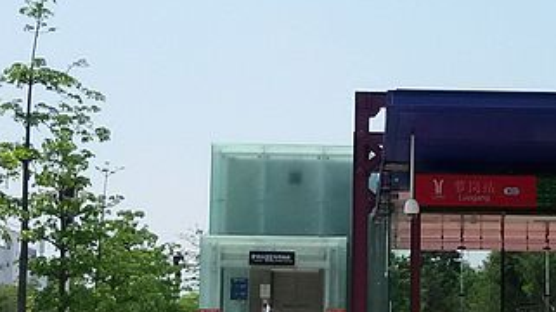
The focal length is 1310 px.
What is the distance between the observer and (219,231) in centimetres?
3601

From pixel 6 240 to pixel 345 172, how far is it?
920cm

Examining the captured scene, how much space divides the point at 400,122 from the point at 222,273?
13.2 m

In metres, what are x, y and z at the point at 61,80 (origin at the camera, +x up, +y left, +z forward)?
(2.12, 6.08, 38.14)

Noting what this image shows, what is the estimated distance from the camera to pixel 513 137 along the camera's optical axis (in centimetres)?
2220

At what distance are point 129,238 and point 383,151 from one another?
20.9 meters

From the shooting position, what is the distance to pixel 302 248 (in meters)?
34.1

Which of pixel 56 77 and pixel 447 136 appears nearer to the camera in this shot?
pixel 447 136

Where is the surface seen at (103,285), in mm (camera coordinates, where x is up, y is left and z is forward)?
(-4070, 5462, 42070)

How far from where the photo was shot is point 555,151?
75.6 ft

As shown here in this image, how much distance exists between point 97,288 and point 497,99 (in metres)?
23.0

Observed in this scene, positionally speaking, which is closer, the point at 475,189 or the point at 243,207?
the point at 475,189

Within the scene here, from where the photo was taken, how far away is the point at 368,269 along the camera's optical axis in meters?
26.5

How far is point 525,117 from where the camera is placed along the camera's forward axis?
20.9 m

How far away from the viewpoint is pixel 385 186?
2584cm

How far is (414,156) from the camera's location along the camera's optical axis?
23.7 meters

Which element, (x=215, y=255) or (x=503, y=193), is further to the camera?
(x=215, y=255)

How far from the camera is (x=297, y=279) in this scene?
3526 centimetres

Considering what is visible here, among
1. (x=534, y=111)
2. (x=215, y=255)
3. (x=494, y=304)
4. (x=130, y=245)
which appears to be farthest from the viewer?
(x=130, y=245)

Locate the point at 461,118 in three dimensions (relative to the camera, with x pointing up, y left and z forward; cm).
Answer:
(61, -299, 2124)

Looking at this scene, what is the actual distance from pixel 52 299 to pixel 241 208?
24.4 feet

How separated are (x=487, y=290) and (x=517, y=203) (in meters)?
2.40

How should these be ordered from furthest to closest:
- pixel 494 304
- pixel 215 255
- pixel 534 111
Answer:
1. pixel 215 255
2. pixel 494 304
3. pixel 534 111
